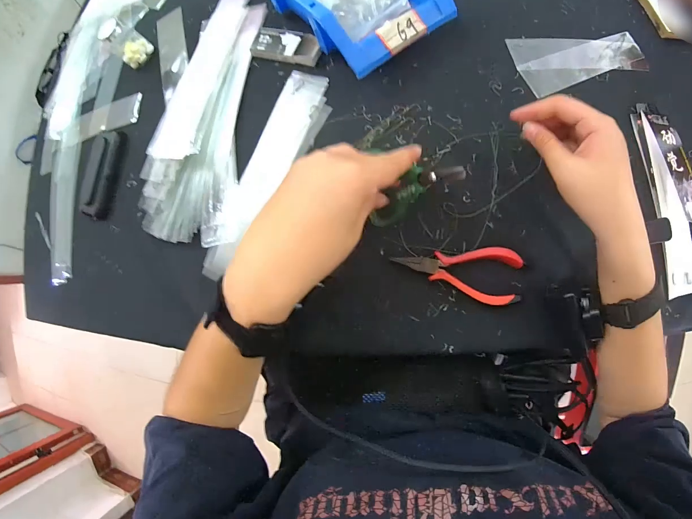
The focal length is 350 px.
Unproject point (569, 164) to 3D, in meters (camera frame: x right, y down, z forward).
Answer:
(0.163, -0.071, 0.214)

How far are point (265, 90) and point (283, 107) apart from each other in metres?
0.032

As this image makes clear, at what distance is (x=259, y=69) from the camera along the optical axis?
1.058ft

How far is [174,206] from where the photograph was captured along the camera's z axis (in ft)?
1.029

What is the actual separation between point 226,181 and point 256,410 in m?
0.355

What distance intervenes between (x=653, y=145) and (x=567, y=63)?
0.422 ft

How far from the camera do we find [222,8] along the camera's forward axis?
0.329 metres

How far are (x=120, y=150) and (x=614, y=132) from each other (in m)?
0.498

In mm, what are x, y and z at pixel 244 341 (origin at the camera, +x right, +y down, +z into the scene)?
(-69, 55, 225)

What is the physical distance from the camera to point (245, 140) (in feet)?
1.048

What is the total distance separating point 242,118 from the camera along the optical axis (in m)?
0.323

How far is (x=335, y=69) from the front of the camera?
31.0 cm

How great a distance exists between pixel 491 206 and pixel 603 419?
9.97 inches

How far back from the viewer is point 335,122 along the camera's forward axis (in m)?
0.308

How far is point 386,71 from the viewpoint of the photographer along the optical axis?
0.303 metres

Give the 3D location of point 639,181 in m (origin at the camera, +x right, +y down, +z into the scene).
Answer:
(0.300, -0.082, 0.261)

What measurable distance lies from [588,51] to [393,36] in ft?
0.758

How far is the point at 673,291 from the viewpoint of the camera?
24.6 centimetres
